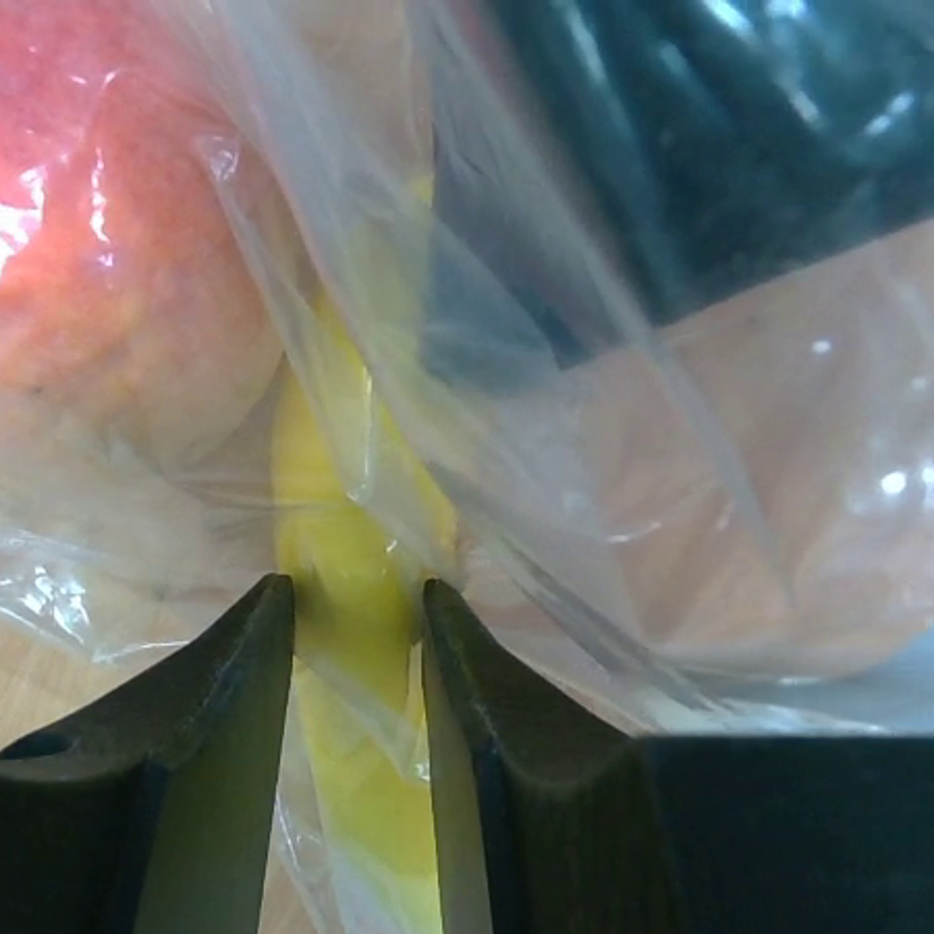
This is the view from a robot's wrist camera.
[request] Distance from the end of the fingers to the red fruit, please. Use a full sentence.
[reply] The red fruit lies roughly 3.3 inches from the fingertips.
